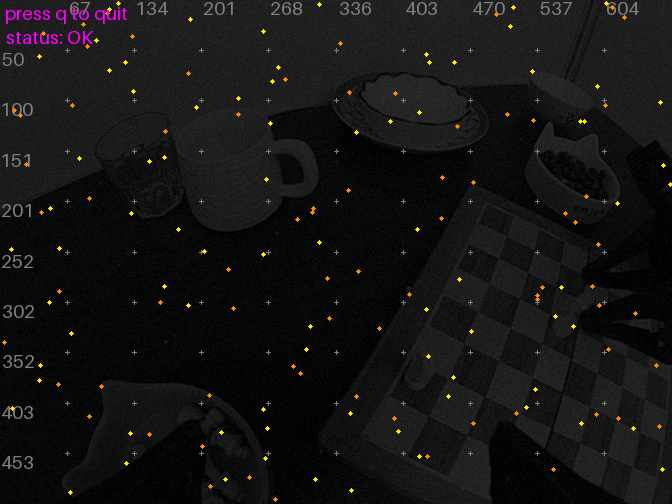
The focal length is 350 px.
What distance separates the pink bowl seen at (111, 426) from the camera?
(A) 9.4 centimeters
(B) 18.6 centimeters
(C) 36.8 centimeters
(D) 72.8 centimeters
(B) 18.6 centimeters
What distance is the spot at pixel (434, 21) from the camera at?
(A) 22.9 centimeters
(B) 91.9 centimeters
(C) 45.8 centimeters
(C) 45.8 centimeters
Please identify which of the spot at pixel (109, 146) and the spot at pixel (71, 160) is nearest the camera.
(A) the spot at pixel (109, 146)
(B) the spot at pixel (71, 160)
(A) the spot at pixel (109, 146)
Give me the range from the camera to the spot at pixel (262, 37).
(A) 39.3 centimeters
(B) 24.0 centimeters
(A) 39.3 centimeters
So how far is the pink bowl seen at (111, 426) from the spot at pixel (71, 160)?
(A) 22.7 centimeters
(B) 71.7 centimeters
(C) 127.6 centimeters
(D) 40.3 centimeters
(D) 40.3 centimeters
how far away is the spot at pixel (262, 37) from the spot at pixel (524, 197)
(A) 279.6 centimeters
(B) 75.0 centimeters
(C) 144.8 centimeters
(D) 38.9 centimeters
(D) 38.9 centimeters
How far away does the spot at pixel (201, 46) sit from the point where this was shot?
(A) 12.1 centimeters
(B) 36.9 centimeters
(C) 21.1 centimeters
(B) 36.9 centimeters
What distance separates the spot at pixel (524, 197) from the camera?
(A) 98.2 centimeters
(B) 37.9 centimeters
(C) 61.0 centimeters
(B) 37.9 centimeters
